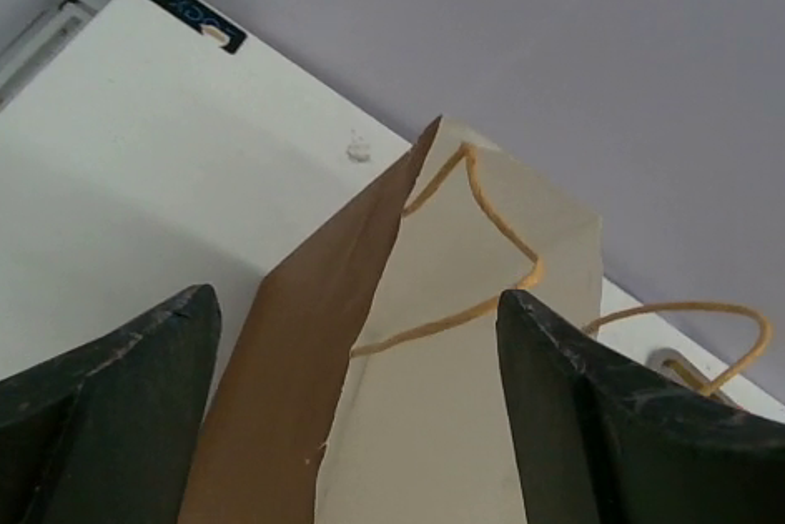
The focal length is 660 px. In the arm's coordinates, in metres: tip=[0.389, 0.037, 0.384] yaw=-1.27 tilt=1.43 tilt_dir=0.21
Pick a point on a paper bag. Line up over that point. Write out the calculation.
Paper bag: pixel (351, 476)
Where the gripper would land: (84, 493)
Error right in the image ≈ 0.056 m
Error up in the image ≈ -0.019 m (measured in the arm's xy plane; from this camera angle, the point appears above the landing spot)
Image right, in the arm's axes = (cos(yaw), sin(yaw)) = (cos(-1.27), sin(-1.27)) = (0.296, -0.955)
Image up, in the arm's axes = (-sin(yaw), cos(yaw)) = (0.955, 0.296)
Move = error right × image right + error up × image up = 0.056 × (0.296, -0.955) + (-0.019) × (0.955, 0.296) = (-0.002, -0.059) m
Goal = tip + move = (0.389, 0.037) + (-0.002, -0.059) = (0.387, -0.022) m
Distance to move = √((-0.002)² + (-0.059)²) = 0.059 m
Already lined up (within 0.02 m)? 0.059 ≥ 0.02, so no
